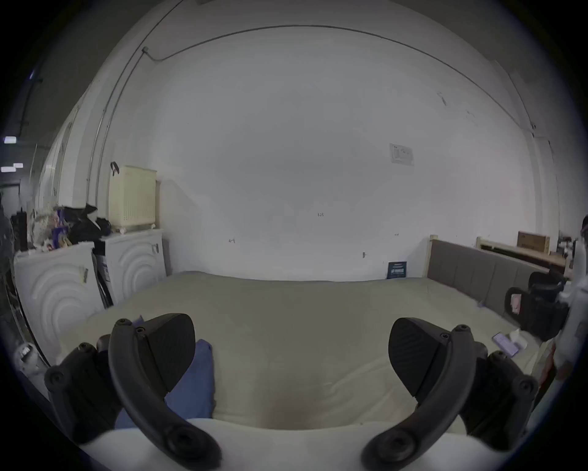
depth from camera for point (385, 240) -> 120.2 cm
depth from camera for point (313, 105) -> 108.7 cm
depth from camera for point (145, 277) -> 91.3 cm
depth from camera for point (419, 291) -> 88.5 cm
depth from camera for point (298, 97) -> 108.0 cm
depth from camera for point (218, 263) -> 125.7 cm
